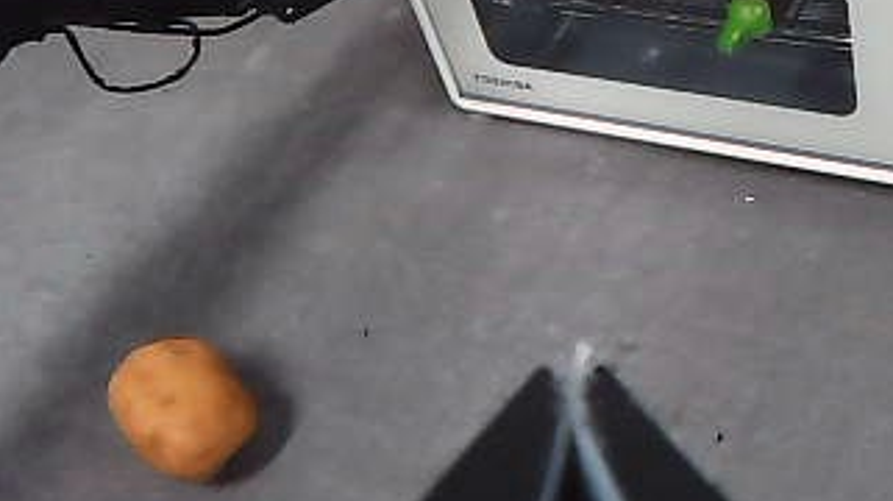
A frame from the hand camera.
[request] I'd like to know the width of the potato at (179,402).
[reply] 7.7 cm
